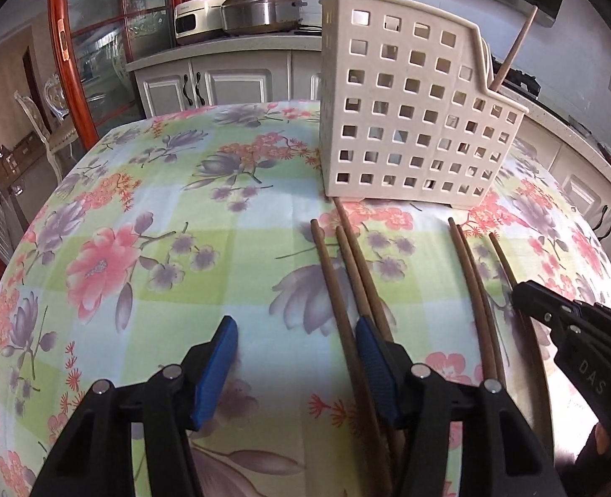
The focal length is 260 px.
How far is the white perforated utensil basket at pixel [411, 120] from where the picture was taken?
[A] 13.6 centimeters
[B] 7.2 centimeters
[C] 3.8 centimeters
A
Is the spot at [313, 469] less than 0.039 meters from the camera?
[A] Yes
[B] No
B
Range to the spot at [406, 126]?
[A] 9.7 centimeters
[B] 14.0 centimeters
B
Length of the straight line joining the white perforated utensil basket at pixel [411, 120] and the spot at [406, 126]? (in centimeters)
0.5 centimeters
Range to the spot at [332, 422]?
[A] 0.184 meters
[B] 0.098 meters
B
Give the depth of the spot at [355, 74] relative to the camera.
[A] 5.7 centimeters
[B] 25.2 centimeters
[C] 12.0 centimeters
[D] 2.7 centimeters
C
